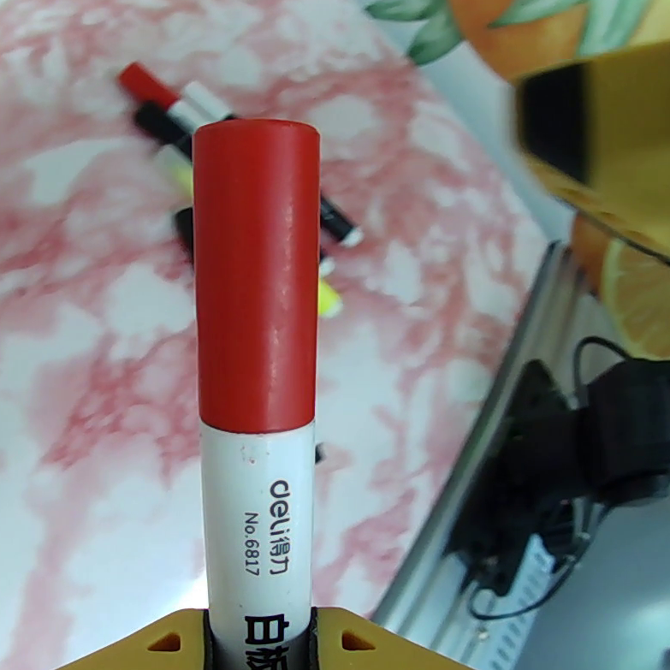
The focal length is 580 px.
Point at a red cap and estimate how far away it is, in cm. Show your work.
Location: (257, 168)
Endpoints: (256, 120), (256, 433)
Apparent size = 433 - 120 = 313 px
Physical size ≈ 3.7 cm
Distance from the camera = focal length × physical size / apparent size = 580 × 3.7 / 313 = 6.9 cm
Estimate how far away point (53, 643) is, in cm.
20.1
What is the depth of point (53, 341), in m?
0.245
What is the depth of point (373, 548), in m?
0.302
